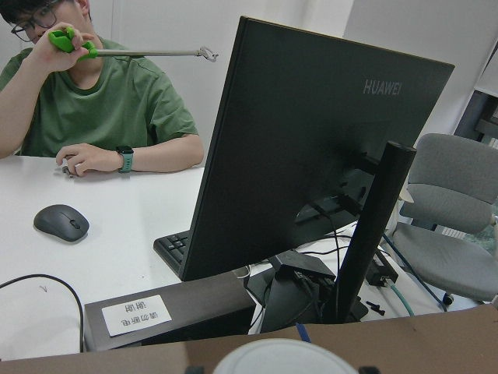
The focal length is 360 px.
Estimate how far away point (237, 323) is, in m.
0.535
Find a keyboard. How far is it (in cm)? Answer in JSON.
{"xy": [170, 247], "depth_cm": 69.2}
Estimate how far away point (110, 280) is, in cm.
61.0
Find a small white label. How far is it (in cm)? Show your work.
Pixel: (142, 313)
Endpoints: (106, 322), (166, 307)
Apparent size = sqrt((166 - 106)^2 + (322 - 307)^2) = 62 px
Physical size ≈ 7.8 cm
Depth = focal length * physical size / apparent size = 360 * 7.8 / 62 = 45.3 cm
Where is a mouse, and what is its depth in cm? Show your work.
Pixel: (59, 220)
Endpoints: (39, 212), (87, 231)
Apparent size = sqrt((87 - 39)^2 + (231 - 212)^2) = 52 px
Physical size ≈ 9.7 cm
Depth = focal length * physical size / apparent size = 360 * 9.7 / 52 = 67.2 cm
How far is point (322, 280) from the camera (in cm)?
66.8
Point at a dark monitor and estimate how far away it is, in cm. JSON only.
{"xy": [313, 104], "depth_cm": 41.8}
